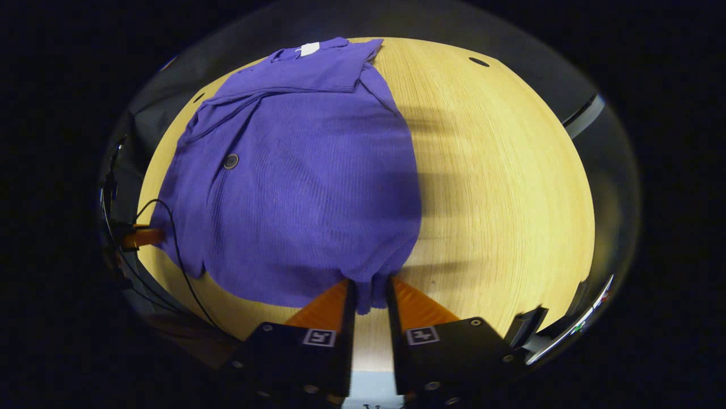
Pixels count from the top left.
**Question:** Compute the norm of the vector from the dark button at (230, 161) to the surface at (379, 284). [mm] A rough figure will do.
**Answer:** 206 mm.

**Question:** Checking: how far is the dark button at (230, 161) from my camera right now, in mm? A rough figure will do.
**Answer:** 155 mm.

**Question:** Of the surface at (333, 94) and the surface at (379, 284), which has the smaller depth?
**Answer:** The surface at (379, 284).

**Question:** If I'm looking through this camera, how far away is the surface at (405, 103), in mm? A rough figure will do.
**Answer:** 179 mm.

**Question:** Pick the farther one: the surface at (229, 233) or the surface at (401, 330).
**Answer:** The surface at (229, 233).

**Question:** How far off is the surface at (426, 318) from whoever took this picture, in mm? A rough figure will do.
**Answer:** 80 mm.

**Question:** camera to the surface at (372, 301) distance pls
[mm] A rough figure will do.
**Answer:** 132 mm.

